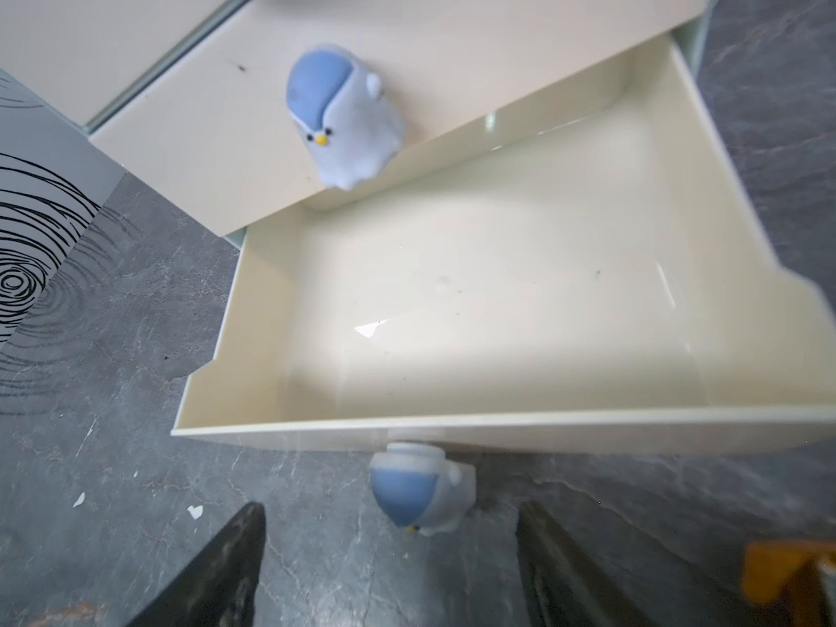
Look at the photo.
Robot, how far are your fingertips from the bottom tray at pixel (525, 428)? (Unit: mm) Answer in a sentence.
The separation between the fingertips and the bottom tray at pixel (525, 428) measures 44 mm.
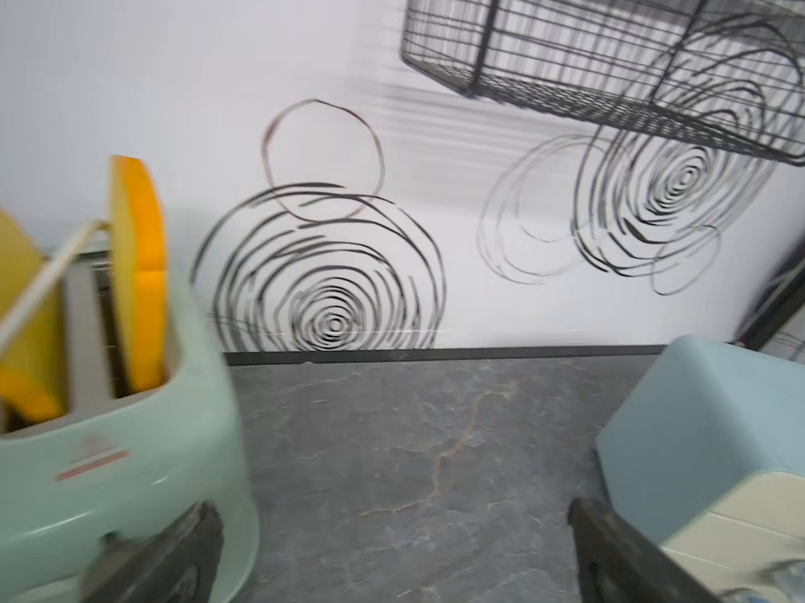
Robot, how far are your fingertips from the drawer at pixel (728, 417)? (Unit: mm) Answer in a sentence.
The separation between the fingertips and the drawer at pixel (728, 417) measures 293 mm.
